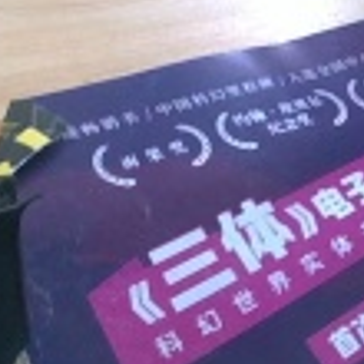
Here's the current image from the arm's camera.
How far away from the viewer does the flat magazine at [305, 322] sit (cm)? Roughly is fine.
15 centimeters.
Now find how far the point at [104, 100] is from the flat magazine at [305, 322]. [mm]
77 millimeters.
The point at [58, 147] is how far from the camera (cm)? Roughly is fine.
17 centimeters.
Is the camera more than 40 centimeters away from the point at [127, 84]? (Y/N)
N.
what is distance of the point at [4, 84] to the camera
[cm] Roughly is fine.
23 centimeters.
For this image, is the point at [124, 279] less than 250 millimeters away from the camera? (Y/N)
Y.
